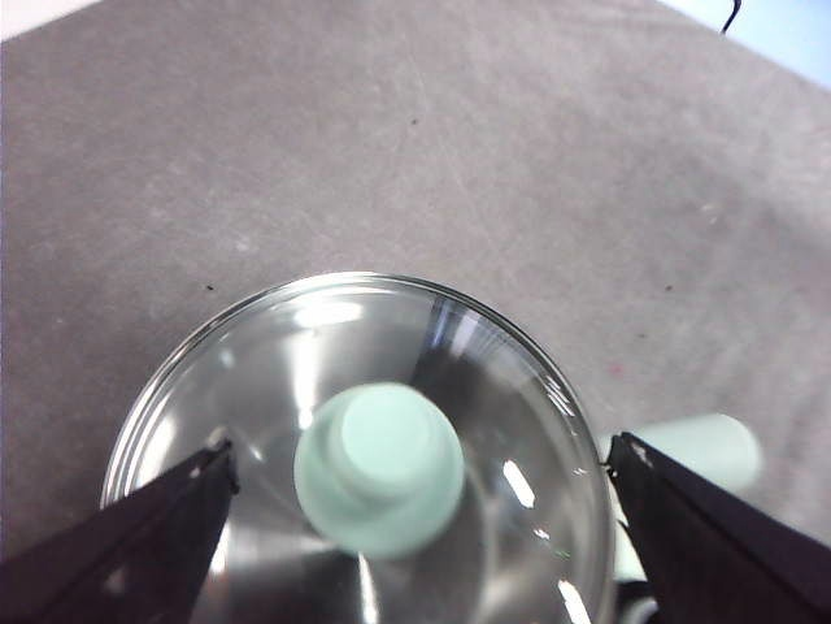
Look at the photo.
Prompt: Point to the lid.
Response: column 357, row 449

